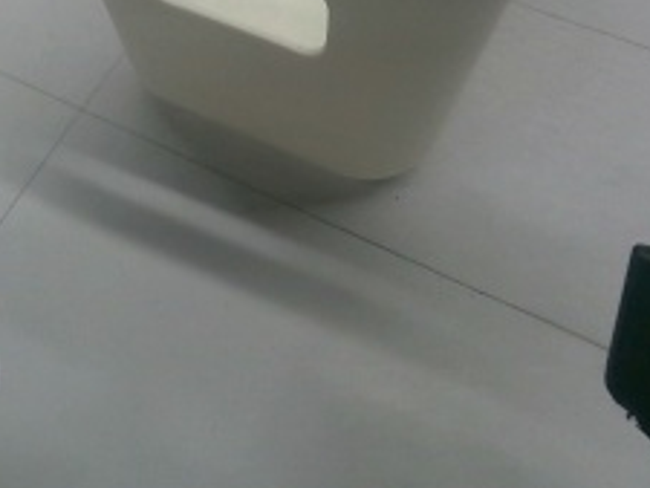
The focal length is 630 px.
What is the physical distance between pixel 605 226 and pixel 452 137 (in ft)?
0.15

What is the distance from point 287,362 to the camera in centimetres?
15.8

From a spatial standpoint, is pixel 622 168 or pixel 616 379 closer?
pixel 616 379

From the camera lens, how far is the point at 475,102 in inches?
7.43

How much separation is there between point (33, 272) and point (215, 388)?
2.30 inches

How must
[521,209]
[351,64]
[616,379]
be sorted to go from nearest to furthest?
[616,379] < [351,64] < [521,209]

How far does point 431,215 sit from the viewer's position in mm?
175

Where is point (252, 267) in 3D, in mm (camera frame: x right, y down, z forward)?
(-19, 6, 166)

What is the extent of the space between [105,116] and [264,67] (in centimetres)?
6.8

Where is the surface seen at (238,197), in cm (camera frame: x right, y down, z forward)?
(-2.4, -1.3, 17.2)

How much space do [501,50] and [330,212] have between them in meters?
0.07

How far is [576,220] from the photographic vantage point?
6.98 inches

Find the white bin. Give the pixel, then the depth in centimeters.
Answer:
(322,73), 12.6 centimeters

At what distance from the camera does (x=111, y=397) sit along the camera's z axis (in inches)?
5.93

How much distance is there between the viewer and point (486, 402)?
15.8 cm

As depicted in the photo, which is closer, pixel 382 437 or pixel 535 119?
pixel 382 437

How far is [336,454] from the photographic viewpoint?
0.15m

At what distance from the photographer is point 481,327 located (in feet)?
0.54
